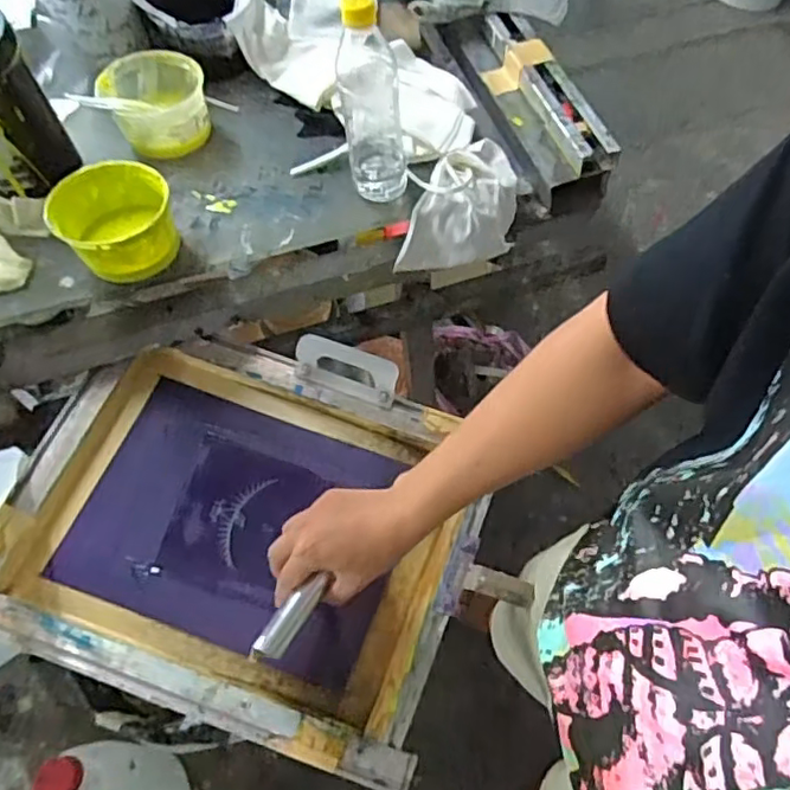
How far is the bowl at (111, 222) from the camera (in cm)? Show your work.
Edge pixels: (44, 220), (175, 220)
Real size ~ 13.9 cm
Size in pixels = 175 - 44 = 131 px
Focal length ~ 680 px
Depth = focal length * real size / size in pixels = 680 * 13.9 / 131 = 72.2 cm
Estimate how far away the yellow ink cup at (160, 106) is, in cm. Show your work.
Edge pixels: (96, 97), (207, 97)
Real size ~ 13.4 cm
Size in pixels = 207 - 96 = 111 px
Depth = focal length * real size / size in pixels = 680 * 13.4 / 111 = 82.1 cm
